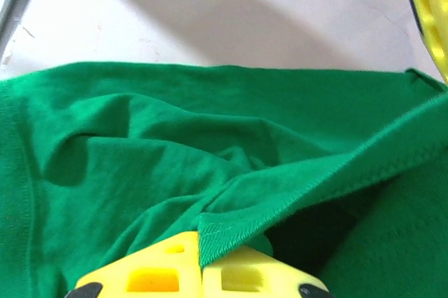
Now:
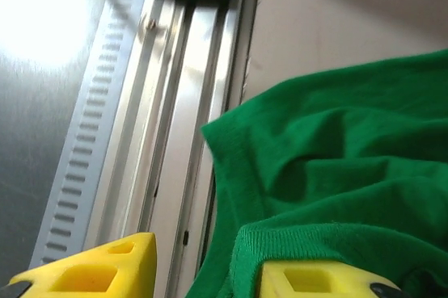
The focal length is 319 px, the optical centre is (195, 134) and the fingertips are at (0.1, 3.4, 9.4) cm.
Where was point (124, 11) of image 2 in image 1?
out of view
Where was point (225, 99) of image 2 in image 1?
out of view
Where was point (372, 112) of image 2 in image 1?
[154, 101]
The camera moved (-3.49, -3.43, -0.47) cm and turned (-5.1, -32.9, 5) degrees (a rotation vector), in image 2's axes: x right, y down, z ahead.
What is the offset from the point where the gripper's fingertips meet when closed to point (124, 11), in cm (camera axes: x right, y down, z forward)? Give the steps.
Same point in image 1: out of view, so can't triangulate
Depth ≈ 30.0 cm
Right of the camera ≈ -6.8 cm
Down from the camera ≈ -11.7 cm
Offset = (right, down, depth) − fingertips = (-6.8, -11.7, 30.0) − (0.1, 3.4, 9.4) = (-6.9, -15.1, 20.6) cm
Between the fingers? no
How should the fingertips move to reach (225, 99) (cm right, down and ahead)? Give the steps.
Same point in image 1: out of view, so can't triangulate
Depth ≈ 25.8 cm
Right of the camera = (x − centre x) × depth / focal length = (225 − 195) × 25.8 / 319 = 2.4 cm
Down from the camera = (y − centre y) × depth / focal length = (99 − 134) × 25.8 / 319 = -2.8 cm
Offset = (right, down, depth) − fingertips = (2.4, -2.8, 25.8) − (0.1, 3.4, 9.4) = (2.3, -6.2, 16.4) cm
Between the fingers? no
